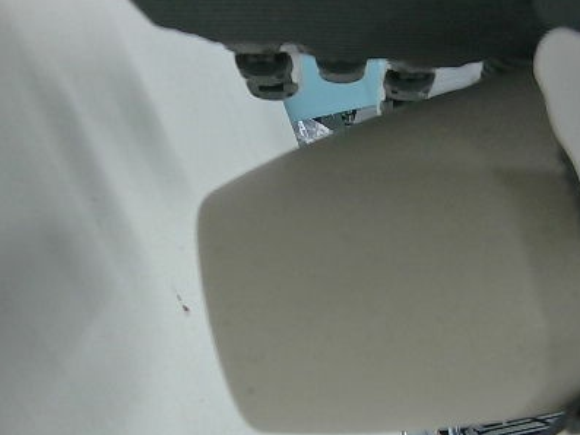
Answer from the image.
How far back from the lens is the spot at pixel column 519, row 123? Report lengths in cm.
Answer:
Roughly 11.0 centimetres.
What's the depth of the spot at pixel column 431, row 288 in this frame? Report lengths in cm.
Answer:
Roughly 10.8 centimetres.
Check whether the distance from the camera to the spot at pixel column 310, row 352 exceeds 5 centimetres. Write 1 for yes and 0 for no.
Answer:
1
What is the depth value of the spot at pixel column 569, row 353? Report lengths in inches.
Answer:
Roughly 4.1 inches.
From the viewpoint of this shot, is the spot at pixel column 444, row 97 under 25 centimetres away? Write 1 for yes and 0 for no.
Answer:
1
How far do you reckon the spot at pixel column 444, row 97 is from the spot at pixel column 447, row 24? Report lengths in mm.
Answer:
Roughly 36 millimetres.
